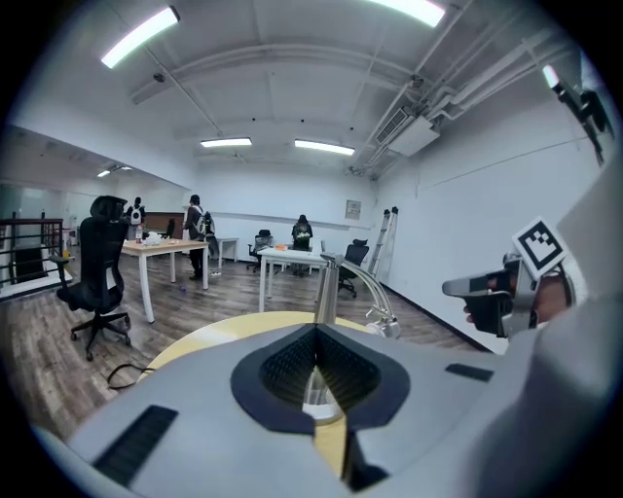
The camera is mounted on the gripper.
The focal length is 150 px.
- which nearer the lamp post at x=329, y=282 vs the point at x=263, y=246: the lamp post at x=329, y=282
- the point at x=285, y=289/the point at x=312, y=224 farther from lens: the point at x=312, y=224
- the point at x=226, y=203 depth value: 4.00 m
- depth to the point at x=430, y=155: 2.03 m
